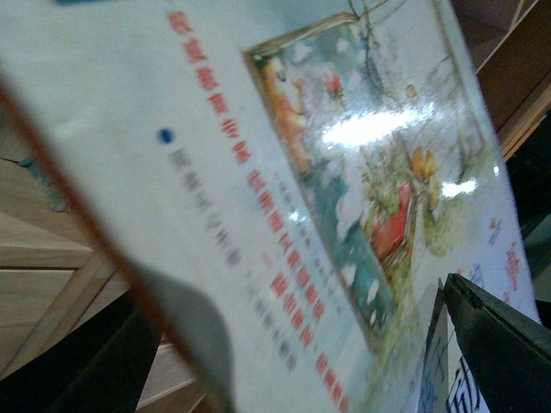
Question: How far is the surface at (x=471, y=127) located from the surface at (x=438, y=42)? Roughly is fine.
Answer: 4 centimetres

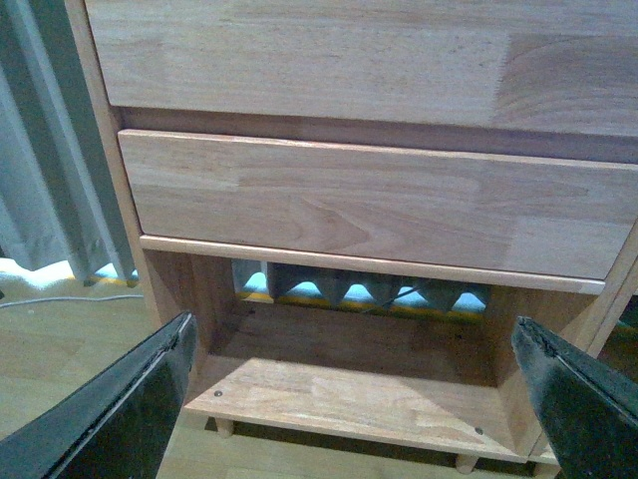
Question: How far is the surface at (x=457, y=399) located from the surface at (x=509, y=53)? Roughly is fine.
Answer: 58 centimetres

